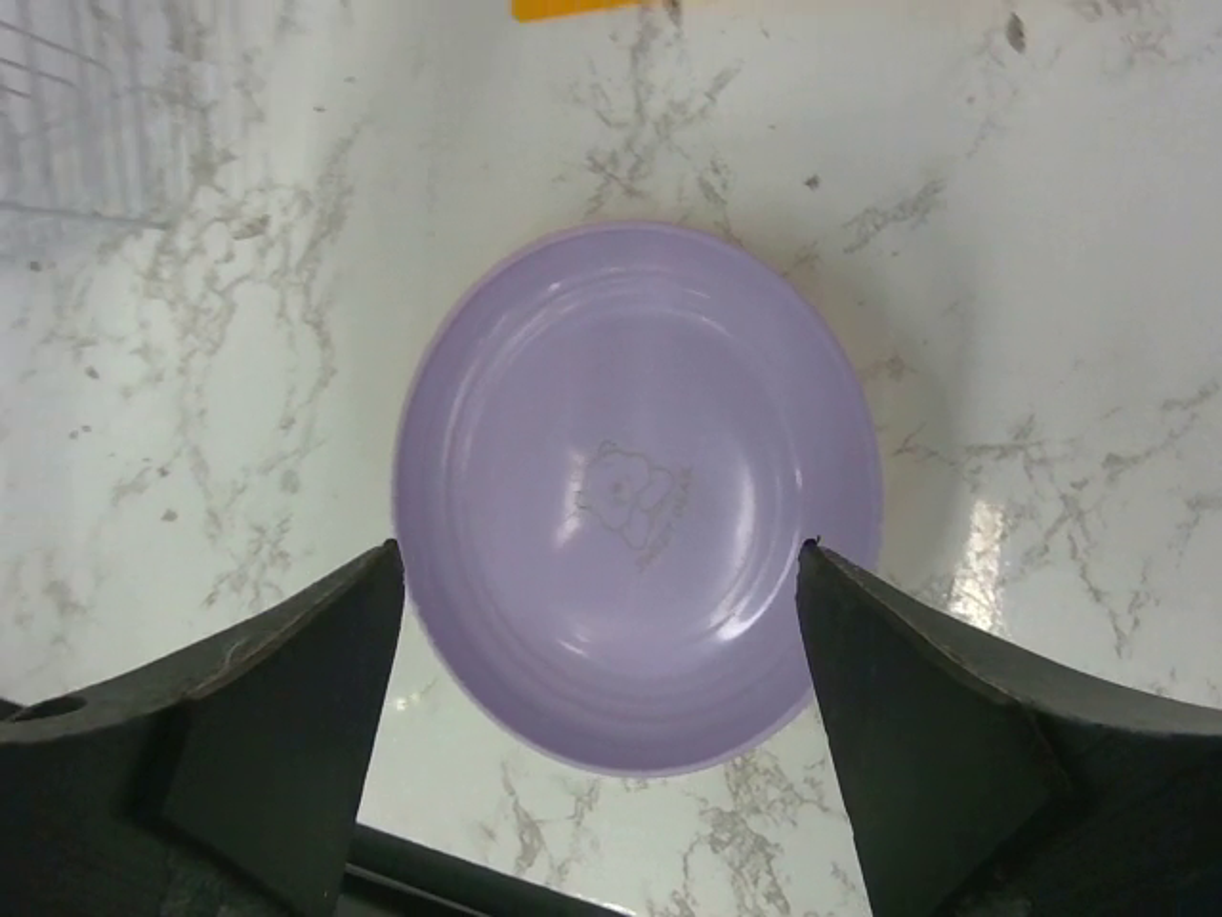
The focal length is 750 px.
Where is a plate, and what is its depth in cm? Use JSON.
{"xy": [638, 497], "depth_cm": 31.1}
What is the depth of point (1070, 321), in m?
0.252
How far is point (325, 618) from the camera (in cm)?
10.8
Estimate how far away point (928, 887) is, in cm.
9.0
